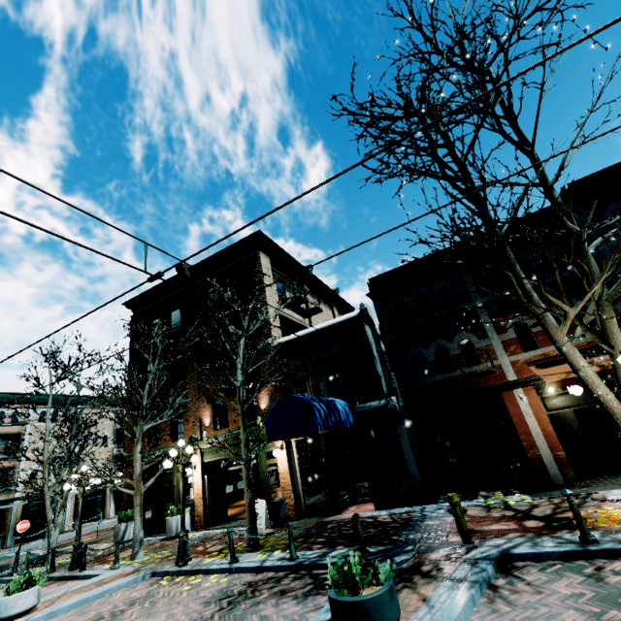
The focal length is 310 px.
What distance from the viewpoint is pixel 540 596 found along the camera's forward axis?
187 inches

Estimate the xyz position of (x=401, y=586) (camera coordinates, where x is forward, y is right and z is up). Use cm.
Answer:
(567, 166, -504)

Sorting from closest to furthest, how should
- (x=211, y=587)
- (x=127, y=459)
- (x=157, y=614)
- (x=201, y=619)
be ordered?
(x=201, y=619)
(x=157, y=614)
(x=211, y=587)
(x=127, y=459)

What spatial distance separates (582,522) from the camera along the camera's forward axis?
5852 mm

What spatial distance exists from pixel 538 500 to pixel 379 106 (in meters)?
13.7

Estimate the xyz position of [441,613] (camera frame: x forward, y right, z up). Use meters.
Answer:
(4.55, 1.93, -4.44)

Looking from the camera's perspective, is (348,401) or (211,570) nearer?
(211,570)

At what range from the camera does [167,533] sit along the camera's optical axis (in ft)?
46.0

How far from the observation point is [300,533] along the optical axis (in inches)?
416

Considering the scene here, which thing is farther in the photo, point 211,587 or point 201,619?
point 211,587

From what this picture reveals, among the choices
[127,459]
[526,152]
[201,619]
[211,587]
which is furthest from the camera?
[127,459]

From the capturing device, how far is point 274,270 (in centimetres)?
1825

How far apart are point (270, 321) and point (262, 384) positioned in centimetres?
470

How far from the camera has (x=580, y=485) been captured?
31.1 feet

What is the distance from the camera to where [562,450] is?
34.3 ft

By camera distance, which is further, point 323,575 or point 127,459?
point 127,459

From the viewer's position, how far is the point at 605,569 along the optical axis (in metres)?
5.10

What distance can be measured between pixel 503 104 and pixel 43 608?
20.2 meters

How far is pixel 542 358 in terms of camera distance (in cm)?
1135

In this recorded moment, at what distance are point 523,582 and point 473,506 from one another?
4.82 metres

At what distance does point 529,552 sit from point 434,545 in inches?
78.0

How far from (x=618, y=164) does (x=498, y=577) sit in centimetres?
1381

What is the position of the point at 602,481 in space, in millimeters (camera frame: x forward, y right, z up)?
(9312, 8745, -5136)
